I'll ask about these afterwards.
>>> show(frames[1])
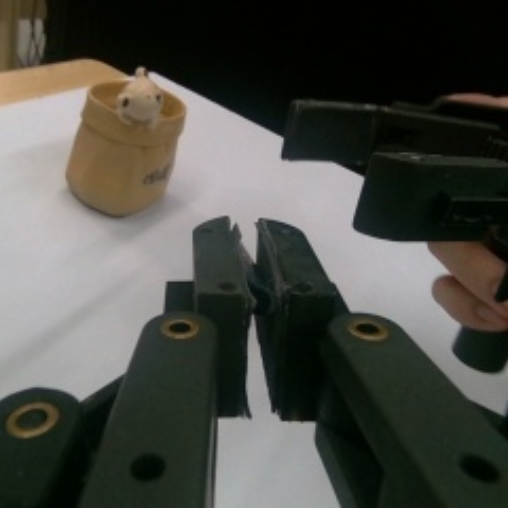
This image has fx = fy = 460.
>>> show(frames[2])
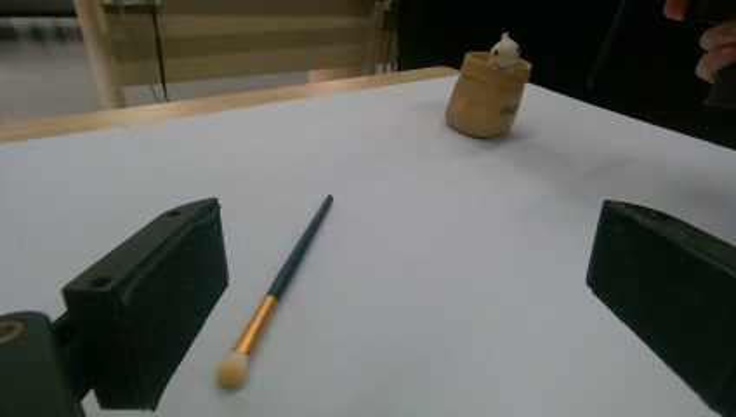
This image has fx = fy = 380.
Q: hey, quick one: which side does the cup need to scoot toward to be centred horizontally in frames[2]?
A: left
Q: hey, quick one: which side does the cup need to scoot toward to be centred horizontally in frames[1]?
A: right
